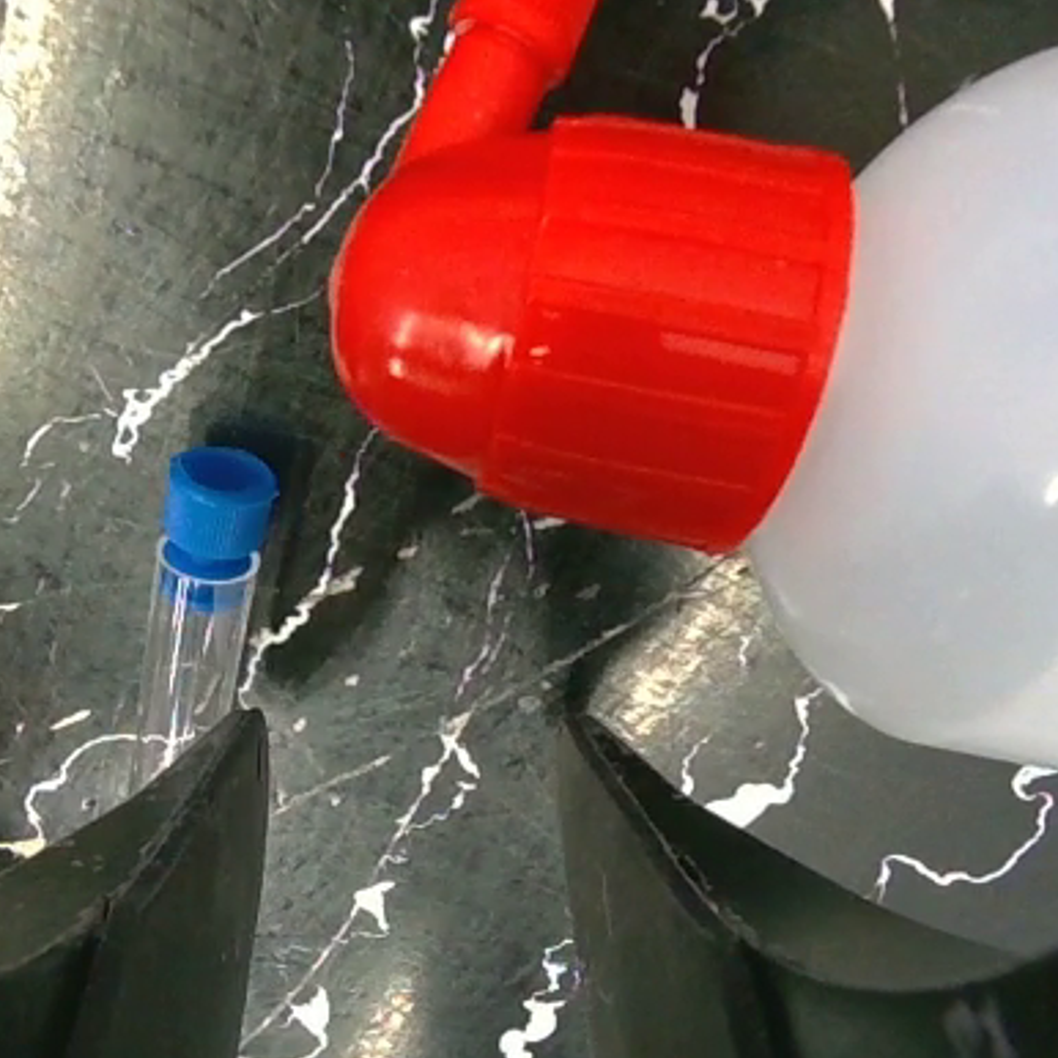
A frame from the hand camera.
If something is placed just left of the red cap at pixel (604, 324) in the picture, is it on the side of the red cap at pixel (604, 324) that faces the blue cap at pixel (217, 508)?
Yes.
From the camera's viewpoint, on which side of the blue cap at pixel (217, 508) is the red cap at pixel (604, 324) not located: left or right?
Left.
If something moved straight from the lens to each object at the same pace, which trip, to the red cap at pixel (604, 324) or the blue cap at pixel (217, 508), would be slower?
The blue cap.
